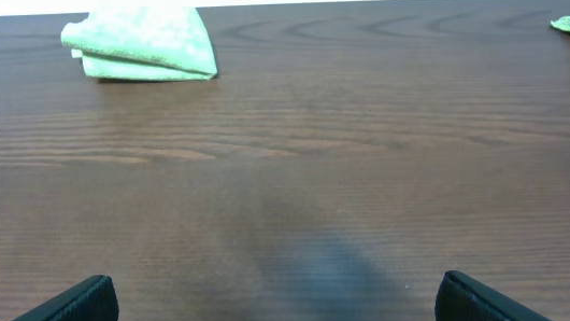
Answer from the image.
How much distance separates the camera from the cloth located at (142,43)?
36.9 centimeters.

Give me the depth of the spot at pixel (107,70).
38.4 centimeters.

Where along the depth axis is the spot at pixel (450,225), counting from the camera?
26.9 centimeters.

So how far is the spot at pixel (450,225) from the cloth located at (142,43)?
34.4 centimeters.

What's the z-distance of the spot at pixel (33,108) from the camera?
37.2 centimeters.

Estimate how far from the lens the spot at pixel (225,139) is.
33.7 centimeters.

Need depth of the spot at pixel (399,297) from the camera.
22.9 centimeters.

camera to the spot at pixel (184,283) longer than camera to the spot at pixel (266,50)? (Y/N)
N.

